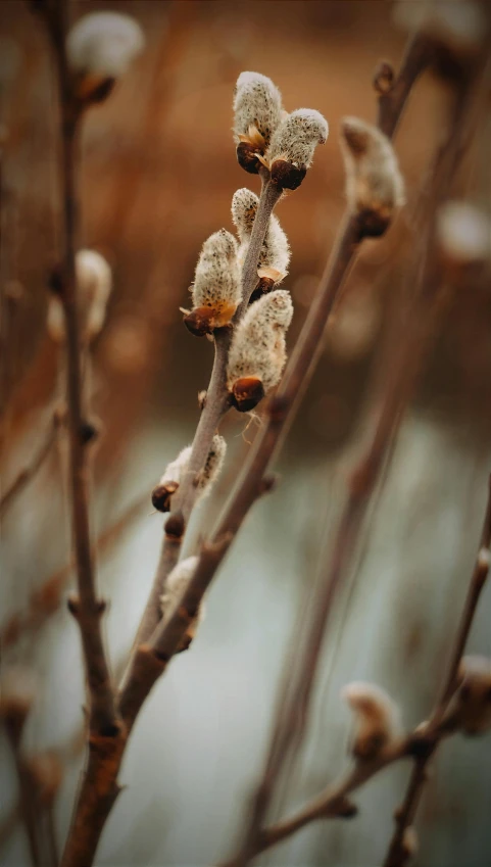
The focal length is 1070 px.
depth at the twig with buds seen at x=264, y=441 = 18.7 centimeters
